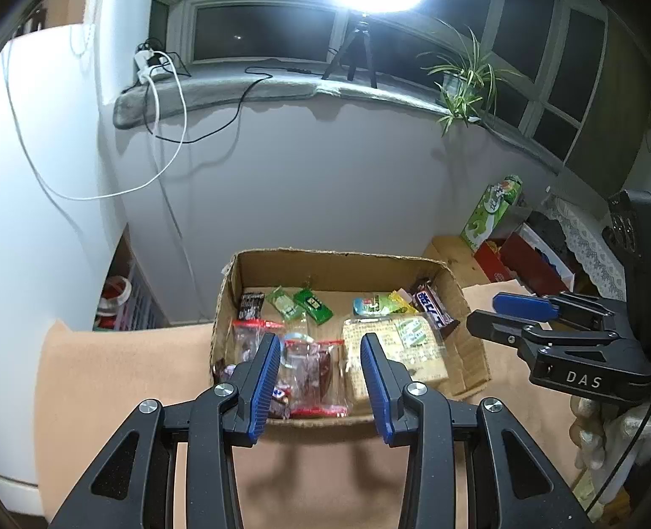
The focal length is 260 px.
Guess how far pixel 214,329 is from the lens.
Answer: 19.2 centimetres
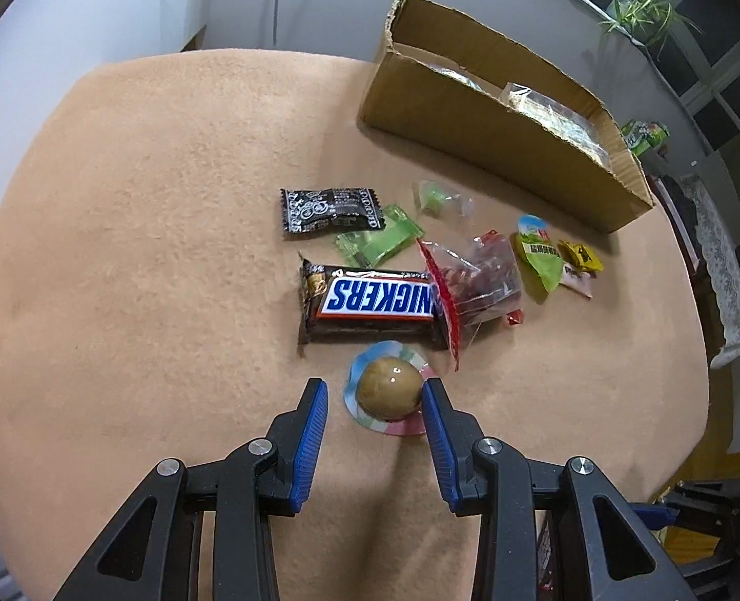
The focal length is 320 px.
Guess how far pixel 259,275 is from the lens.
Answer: 13.5 centimetres
